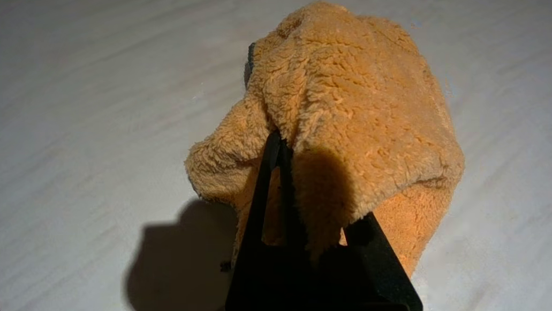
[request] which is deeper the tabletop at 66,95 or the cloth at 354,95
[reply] tabletop
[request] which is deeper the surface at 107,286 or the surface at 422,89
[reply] surface at 107,286
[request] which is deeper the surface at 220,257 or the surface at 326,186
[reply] surface at 220,257
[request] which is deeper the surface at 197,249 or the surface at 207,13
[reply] surface at 207,13
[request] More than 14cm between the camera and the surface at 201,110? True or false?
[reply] True.
